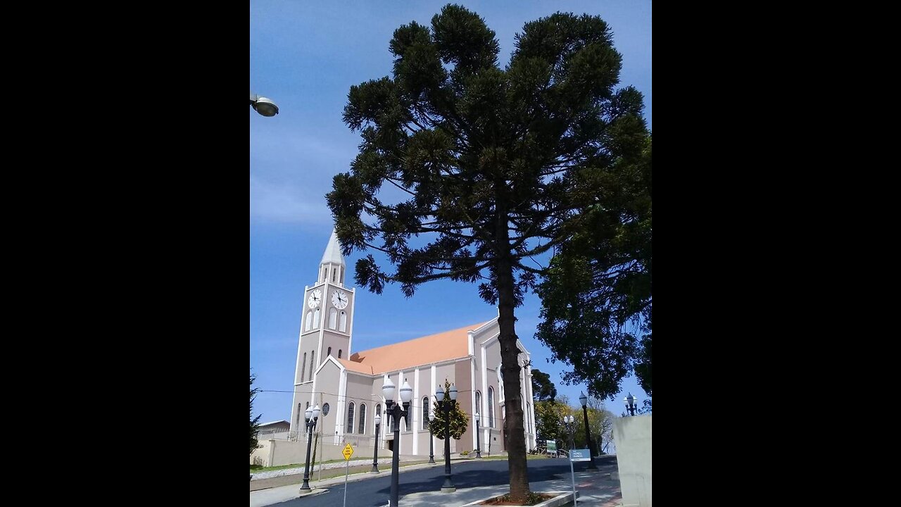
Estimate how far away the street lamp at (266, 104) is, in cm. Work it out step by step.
Edge pixels: (250, 102), (279, 110)
Real span ~ 33.3 cm
Span in the image = sqrt((279 - 250)**2 + (110 - 102)**2) = 30 px
Focal length ~ 520 px
Depth = focal length * real span / span in the image = 520 * 33.3 / 30 = 577.2 cm
